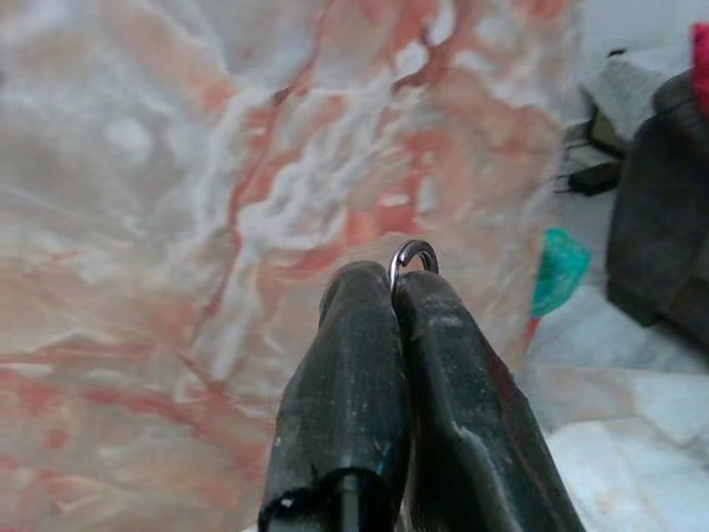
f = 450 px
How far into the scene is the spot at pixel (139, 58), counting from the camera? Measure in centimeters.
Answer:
The camera is 26.7 centimeters from the spot at pixel (139, 58).
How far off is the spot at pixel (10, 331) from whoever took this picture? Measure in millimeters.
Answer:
319 millimeters, roughly.
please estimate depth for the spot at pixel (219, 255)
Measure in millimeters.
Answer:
I'd say 352 millimeters.
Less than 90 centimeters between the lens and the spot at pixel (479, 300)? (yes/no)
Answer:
yes
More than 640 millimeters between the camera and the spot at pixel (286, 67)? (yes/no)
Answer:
no
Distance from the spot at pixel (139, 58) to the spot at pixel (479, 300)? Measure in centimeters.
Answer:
~40.0 centimeters
